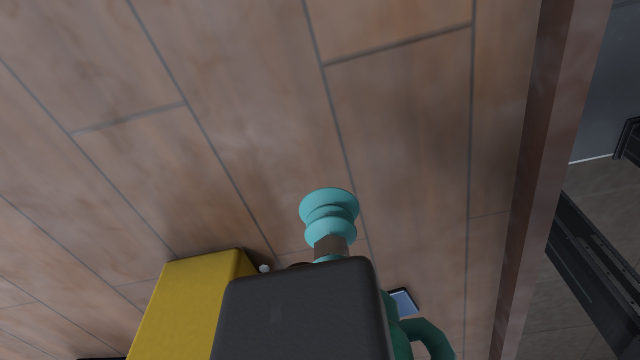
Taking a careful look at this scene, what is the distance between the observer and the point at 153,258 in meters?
0.349

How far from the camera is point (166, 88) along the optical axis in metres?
0.229

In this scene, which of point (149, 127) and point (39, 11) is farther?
point (149, 127)

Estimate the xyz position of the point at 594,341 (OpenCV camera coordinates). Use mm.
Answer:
(1963, 1155, 2346)

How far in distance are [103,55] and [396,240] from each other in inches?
11.50

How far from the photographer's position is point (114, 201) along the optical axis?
0.296 meters

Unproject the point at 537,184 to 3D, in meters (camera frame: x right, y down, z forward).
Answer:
(0.169, 0.004, 0.255)

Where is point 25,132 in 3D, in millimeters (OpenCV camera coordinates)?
(-223, -36, 248)

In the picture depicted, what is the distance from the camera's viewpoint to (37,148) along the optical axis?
10.15 inches

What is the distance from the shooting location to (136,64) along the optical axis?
0.218m

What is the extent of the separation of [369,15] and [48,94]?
226mm

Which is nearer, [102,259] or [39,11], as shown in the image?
[39,11]

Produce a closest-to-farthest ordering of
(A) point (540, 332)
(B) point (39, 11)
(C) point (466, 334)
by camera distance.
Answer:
(B) point (39, 11), (C) point (466, 334), (A) point (540, 332)

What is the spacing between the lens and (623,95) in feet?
2.772

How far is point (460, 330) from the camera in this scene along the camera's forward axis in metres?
0.471

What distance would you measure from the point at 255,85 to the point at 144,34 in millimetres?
74

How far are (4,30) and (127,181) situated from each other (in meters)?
0.126

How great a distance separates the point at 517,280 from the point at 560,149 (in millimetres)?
167

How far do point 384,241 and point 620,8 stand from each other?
32.27 inches

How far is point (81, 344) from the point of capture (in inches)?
18.45

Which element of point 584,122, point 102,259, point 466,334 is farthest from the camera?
point 584,122

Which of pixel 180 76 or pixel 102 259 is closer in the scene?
pixel 180 76

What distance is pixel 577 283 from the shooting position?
2.228 ft
